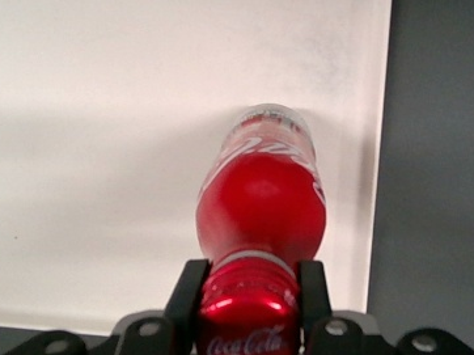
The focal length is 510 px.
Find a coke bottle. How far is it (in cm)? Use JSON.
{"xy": [261, 216], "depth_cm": 16.0}
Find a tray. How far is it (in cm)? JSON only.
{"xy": [54, 79], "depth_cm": 33.3}
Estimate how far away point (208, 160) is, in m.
0.335
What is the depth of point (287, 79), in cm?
32.6
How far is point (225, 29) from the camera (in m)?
0.324
